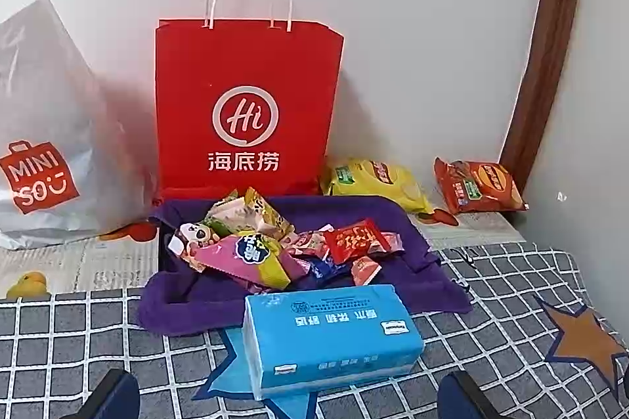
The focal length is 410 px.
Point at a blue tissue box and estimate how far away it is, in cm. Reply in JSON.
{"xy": [341, 336], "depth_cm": 35.0}
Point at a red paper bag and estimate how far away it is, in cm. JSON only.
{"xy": [246, 93], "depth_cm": 46.7}
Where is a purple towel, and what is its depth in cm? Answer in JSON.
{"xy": [173, 312], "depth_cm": 38.0}
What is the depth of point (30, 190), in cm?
42.6
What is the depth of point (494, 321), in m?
0.454
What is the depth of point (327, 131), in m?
0.519
